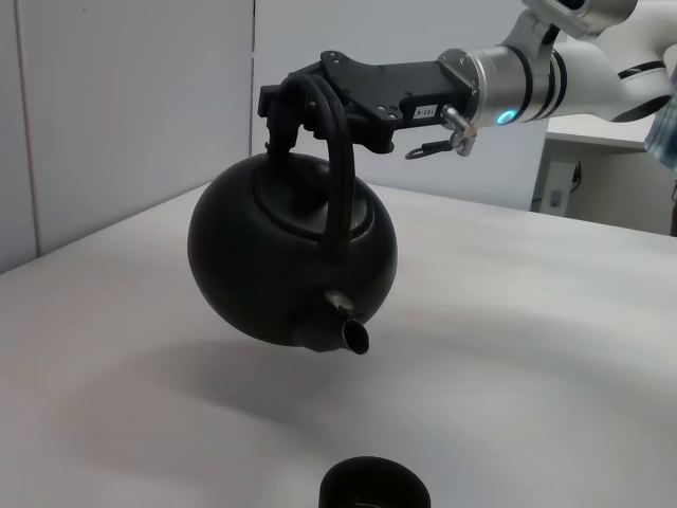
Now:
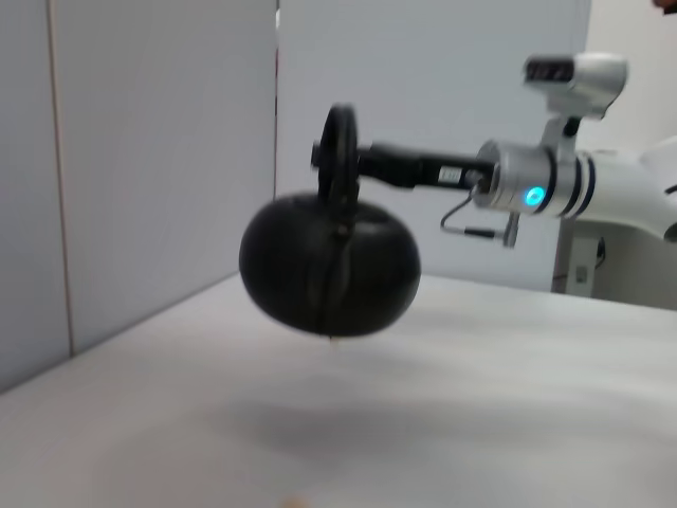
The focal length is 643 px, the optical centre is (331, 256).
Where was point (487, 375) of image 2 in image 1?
[461, 288]
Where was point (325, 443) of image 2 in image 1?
[298, 350]
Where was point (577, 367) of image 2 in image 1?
[550, 284]
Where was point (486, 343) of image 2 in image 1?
[461, 258]
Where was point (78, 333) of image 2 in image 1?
[45, 234]
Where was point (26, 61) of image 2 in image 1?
out of view
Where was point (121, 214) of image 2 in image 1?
[86, 110]
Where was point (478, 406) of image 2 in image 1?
[451, 318]
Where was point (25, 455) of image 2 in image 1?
out of view
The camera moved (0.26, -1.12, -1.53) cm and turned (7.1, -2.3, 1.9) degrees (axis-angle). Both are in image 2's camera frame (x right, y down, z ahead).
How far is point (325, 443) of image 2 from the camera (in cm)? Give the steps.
Match in image 1: (298, 350)
Lens distortion: small
Without the rotation = (298, 350) rotated by (-7.1, 2.3, -1.9) degrees = (328, 434)
Parallax in y = 434 − 443 = -9 px, too small to triangulate
Depth ≈ 48.2 cm
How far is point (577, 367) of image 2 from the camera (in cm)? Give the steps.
Match in image 1: (550, 284)
Lens distortion: small
Without the rotation = (550, 284) rotated by (-7.1, 2.3, -1.9) degrees = (584, 358)
Parallax in y = 358 − 367 = -9 px, too small to triangulate
Depth ≈ 62.6 cm
